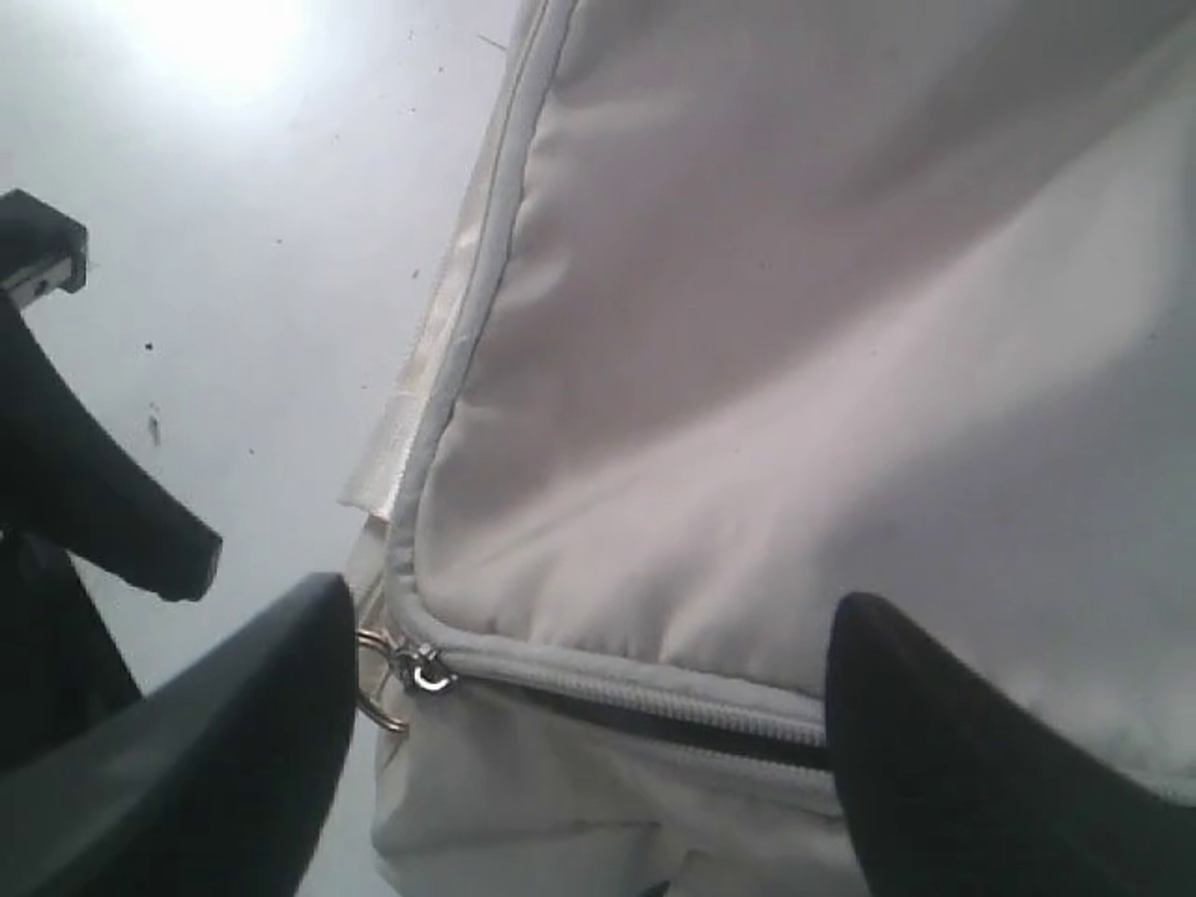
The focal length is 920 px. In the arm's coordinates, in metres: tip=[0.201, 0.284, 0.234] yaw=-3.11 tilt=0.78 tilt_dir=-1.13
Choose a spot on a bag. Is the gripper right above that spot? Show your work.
Bag: at (811, 316)
Spot straight below the gripper: (719, 687)
Offset right in the picture ≈ 0.019 m
Offset up in the picture ≈ 0.100 m
Picture right, in the arm's axes = (cos(yaw), sin(yaw)) = (cos(-3.11), sin(-3.11)) = (-1.000, -0.032)
Picture up, in the arm's axes = (-sin(yaw), cos(yaw)) = (0.032, -1.000)
Move = offset right × picture right + offset up × picture up = 0.019 × (-1.000, -0.032) + 0.100 × (0.032, -1.000) = (-0.016, -0.101) m
New position = tip + move = (0.201, 0.284) + (-0.016, -0.101) = (0.185, 0.183) m
Distance to move = √((-0.016)² + (-0.101)²) = 0.102 m
Lined up (within 0.02 m)? 0.102 ≥ 0.02, so no
